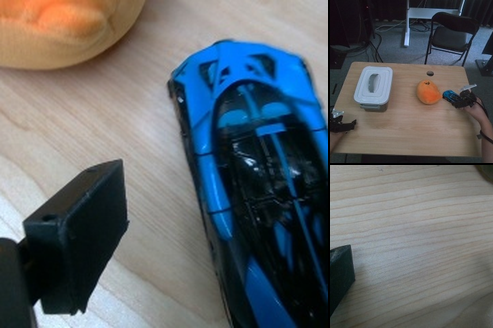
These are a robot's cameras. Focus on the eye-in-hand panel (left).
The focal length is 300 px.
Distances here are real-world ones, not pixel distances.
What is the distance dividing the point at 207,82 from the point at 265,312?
0.10 m

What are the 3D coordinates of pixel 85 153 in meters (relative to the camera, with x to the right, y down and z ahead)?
(-0.038, -0.005, 0.155)

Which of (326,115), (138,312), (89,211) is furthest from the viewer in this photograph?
(326,115)

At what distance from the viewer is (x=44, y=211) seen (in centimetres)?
7.0

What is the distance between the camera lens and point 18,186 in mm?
152

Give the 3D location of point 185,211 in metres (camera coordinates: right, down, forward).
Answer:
(0.011, 0.022, 0.141)

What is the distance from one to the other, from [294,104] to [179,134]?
5.8 cm

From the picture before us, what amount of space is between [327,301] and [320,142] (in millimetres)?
62

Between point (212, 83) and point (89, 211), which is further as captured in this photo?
point (212, 83)

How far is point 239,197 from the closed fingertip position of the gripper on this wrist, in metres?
0.009

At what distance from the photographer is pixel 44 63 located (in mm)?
137

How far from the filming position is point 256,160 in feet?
0.38

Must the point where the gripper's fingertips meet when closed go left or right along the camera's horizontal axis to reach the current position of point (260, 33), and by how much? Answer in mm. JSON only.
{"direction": "right", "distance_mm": 30}

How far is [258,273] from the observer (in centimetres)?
10.4

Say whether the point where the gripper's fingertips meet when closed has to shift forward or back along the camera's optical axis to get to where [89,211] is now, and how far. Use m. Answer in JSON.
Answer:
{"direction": "back", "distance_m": 0.034}

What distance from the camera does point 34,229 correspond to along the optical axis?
0.216 ft

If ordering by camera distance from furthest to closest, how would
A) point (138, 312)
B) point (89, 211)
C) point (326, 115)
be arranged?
1. point (326, 115)
2. point (138, 312)
3. point (89, 211)

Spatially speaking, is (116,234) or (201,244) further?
(201,244)

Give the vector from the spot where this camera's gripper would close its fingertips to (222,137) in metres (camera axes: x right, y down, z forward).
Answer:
(-0.002, -0.018, 0.015)

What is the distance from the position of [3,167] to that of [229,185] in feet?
0.36

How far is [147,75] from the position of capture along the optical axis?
16.7 cm

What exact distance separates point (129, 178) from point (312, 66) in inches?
4.78

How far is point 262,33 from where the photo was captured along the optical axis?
0.17 meters

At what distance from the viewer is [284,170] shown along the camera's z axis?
112mm

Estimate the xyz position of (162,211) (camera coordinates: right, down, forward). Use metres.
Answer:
(0.000, 0.022, 0.142)

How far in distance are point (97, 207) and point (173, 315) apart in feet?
0.24

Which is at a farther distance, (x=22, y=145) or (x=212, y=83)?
(x=22, y=145)
